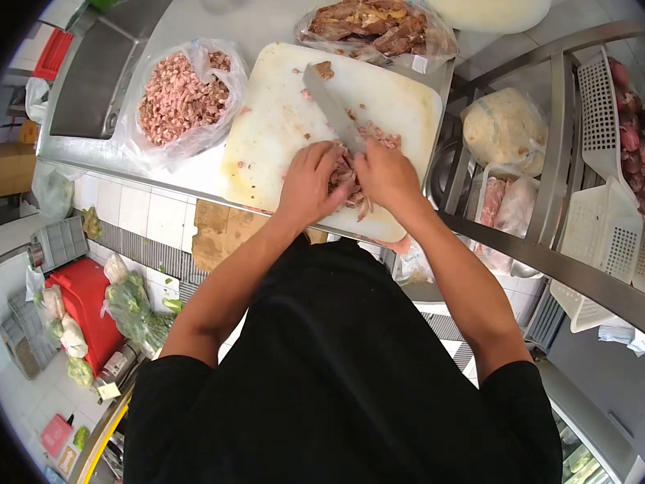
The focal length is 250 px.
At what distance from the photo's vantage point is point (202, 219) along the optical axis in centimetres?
135.8

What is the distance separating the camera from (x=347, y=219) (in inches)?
19.00

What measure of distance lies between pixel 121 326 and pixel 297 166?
2094 mm

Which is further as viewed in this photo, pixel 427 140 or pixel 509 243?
pixel 427 140

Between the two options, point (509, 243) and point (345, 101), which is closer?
point (509, 243)

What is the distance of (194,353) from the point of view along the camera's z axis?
0.775ft

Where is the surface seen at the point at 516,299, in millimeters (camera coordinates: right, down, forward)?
(1611, 487, 1564)

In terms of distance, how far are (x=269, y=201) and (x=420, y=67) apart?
0.431 m

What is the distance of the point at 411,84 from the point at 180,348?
0.593m

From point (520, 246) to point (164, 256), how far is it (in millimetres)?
1848

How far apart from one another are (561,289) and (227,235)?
58.77 inches

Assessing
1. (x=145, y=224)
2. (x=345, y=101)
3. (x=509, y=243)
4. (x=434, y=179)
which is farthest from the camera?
(x=145, y=224)

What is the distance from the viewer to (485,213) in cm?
54.0

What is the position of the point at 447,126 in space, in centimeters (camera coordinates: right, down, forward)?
(56.6, -53.7, 94.4)

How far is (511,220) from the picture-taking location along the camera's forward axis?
49.3cm

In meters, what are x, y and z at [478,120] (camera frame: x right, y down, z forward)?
(0.409, -0.329, 0.503)

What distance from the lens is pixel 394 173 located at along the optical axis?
1.037 ft

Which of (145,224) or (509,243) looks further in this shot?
(145,224)

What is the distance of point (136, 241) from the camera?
4.689ft

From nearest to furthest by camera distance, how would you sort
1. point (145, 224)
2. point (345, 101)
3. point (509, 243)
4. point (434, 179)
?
point (509, 243) < point (345, 101) < point (434, 179) < point (145, 224)

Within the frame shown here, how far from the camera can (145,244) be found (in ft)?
4.706

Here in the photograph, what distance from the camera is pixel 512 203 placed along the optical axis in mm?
480

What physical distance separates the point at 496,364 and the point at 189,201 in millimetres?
1562
